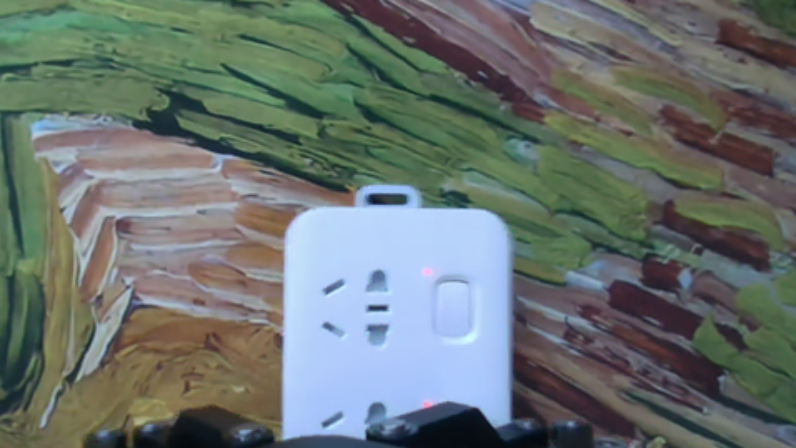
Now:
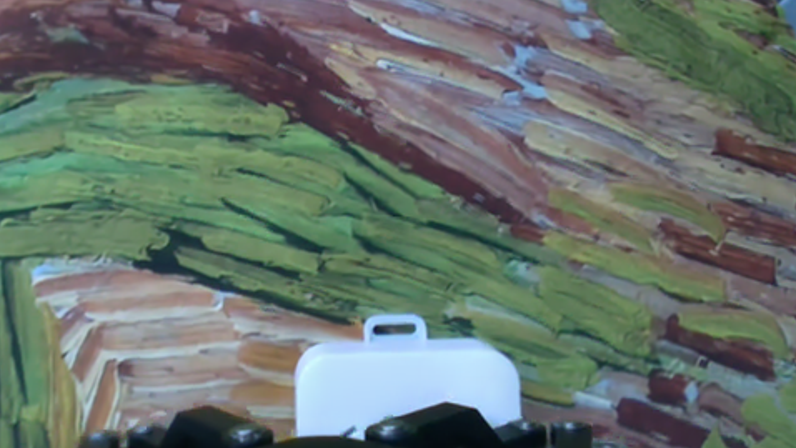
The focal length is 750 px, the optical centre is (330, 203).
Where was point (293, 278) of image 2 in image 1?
[293, 142]
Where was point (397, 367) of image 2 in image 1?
[392, 224]
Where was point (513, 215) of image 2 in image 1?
[516, 93]
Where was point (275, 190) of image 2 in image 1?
[277, 58]
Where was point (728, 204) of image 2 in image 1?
[729, 93]
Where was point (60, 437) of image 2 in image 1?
[56, 290]
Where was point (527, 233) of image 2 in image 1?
[528, 112]
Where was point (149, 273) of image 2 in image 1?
[148, 134]
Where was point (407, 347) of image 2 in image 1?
[400, 216]
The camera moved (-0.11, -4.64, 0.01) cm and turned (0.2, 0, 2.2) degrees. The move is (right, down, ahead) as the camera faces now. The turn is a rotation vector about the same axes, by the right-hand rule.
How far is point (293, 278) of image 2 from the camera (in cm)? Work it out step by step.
Match in image 1: (293, 142)
Lens distortion: small
With the camera's turn undone = (293, 142) rotated by (-0.2, 0, -2.2) degrees = (291, 146)
Shift in y = 146 − 278 = -132 px
Pixels from centre = 146 − 203 = -57 px
Depth = (focal length × move down − pixels from centre × move ahead) ÷ shift = (750 × (-4.64) − (-57) × 0.01) ÷ (-132) = (-3480 − (-0.57)) ÷ (-132) = -3479.43 ÷ (-132) = 26.4 cm
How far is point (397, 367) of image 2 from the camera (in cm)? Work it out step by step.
Match in image 1: (392, 224)
Lens distortion: small
With the camera's turn undone = (392, 224) rotated by (-0.2, 0, -2.2) degrees = (393, 224)
Shift in y = 224 − 367 = -143 px
Pixels from centre = 224 − 203 = 21 px
Depth = (focal length × move down − pixels from centre × move ahead) ÷ shift = (750 × (-4.64) − 21 × 0.01) ÷ (-143) = (-3480 − 0.21) ÷ (-143) = -3480.21 ÷ (-143) = 24.3 cm
